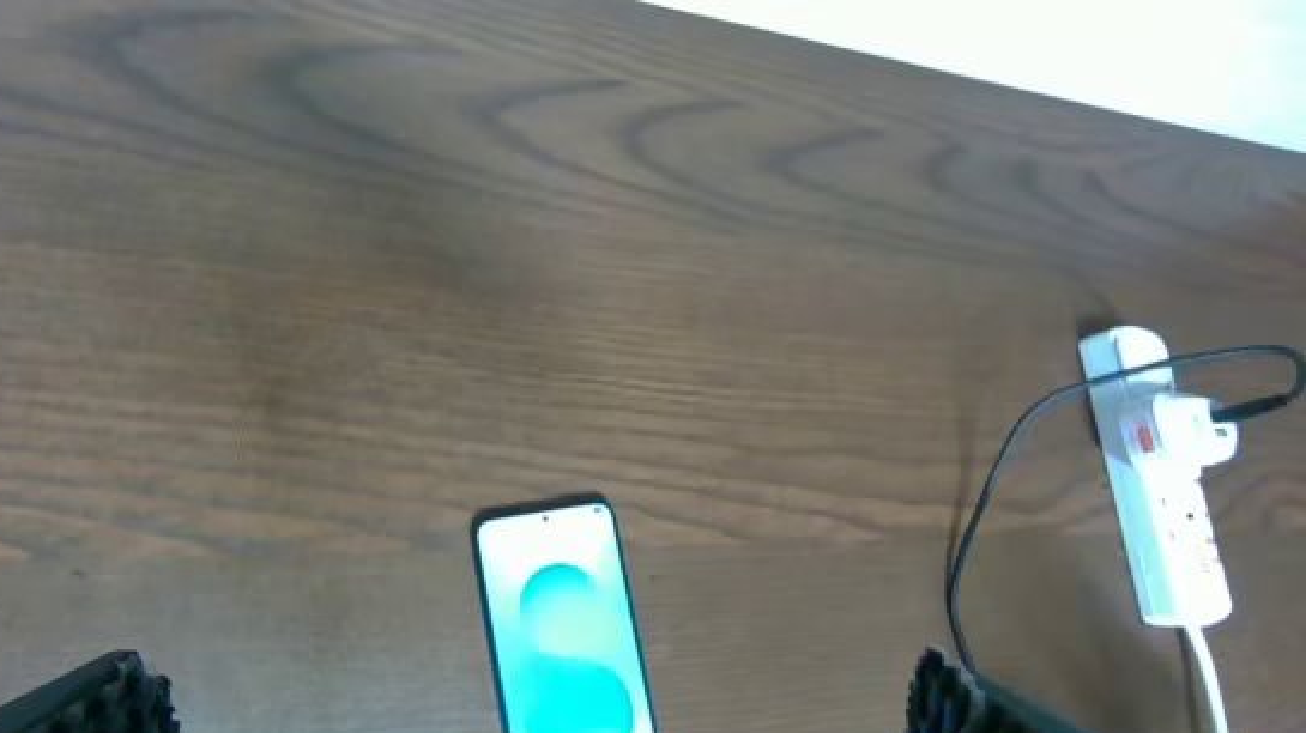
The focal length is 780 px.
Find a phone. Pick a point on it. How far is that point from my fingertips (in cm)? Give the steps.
Where the fingertips would meet: at (537, 707), depth ≈ 9.5 cm
Phone: at (573, 693), depth ≈ 37.4 cm
Forward = object depth − fingertip depth = 37.4 − 9.5 = 27.9 cm
Right of the fingertips ≈ 1.5 cm
Down from the fingertips ≈ 9.2 cm
Total distance = √(forward² + right² + down²) = √(27.9² + 1.5² + 9.2²) = 29.4 cm
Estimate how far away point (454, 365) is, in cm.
40.2
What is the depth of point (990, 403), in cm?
52.1
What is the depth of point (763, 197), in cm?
49.7
